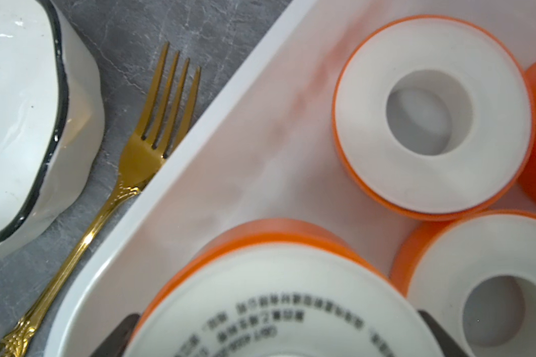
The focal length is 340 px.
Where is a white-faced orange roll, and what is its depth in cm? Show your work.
Position in the image: (275, 291)
Opposite edges: (136, 330), (428, 330)
Size in pixels = 428 - 136 = 292 px
Actual size ≈ 5.5 cm
Depth = focal length * actual size / size in pixels = 340 * 5.5 / 292 = 6.4 cm
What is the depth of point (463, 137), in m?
0.122
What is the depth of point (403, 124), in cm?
14.4
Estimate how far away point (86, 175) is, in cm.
16.2
